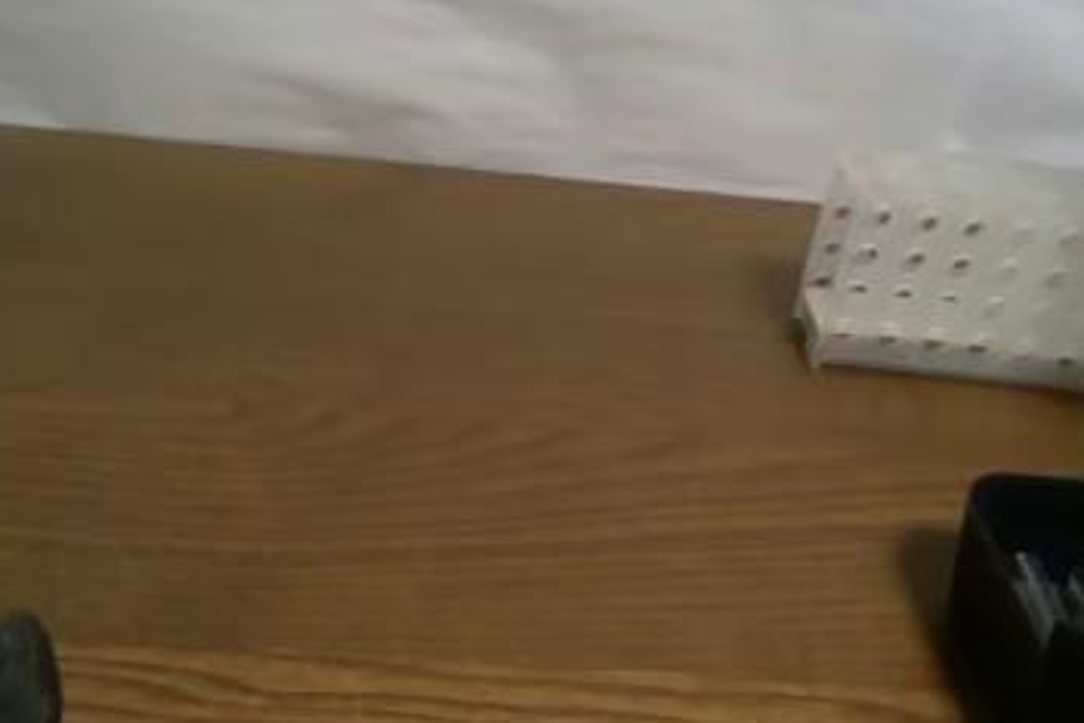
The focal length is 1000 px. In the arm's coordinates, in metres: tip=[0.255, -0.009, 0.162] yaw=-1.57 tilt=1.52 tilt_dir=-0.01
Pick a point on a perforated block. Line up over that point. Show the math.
Perforated block: pixel (1017, 279)
Where the gripper would land: below the picture
Offset right in the picture ≈ 0.226 m
Offset up in the picture ≈ 0.348 m
Picture right, in the arm's axes = (cos(yaw), sin(yaw)) = (cos(-1.57), sin(-1.57)) = (0.001, -1.000)
Picture up, in the arm's axes = (-sin(yaw), cos(yaw)) = (1.000, 0.001)
Move = offset right * picture right + offset up * picture up = 0.226 * (0.001, -1.000) + 0.348 * (1.000, 0.001) = (0.348, -0.226) m
New position = tip + move = (0.255, -0.009) + (0.348, -0.226) = (0.603, -0.235) m
Distance to move = sqrt(0.348^2 + (-0.226)^2) = 0.415 m
Lined up before the move (within 0.02 m)? 0.415 >= 0.02, so no
